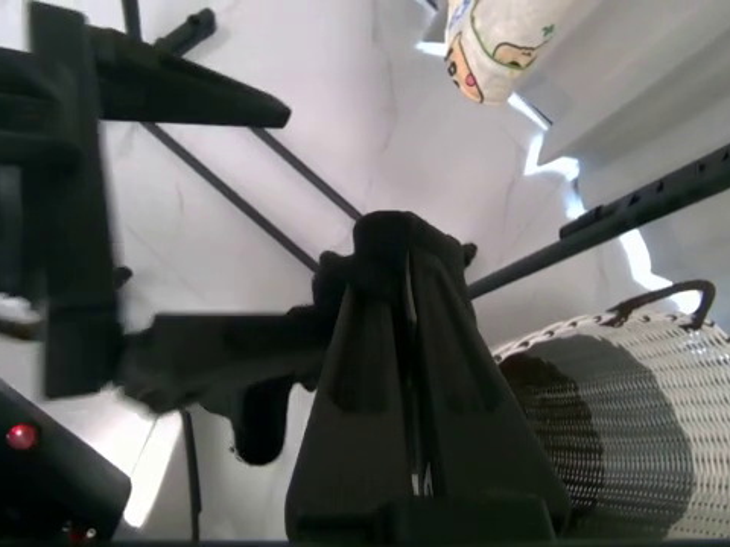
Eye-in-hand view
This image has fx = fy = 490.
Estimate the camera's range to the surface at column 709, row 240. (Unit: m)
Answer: 1.174 m
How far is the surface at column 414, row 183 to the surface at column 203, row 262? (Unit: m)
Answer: 0.474 m
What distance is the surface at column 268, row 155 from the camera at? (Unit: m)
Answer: 0.965 m
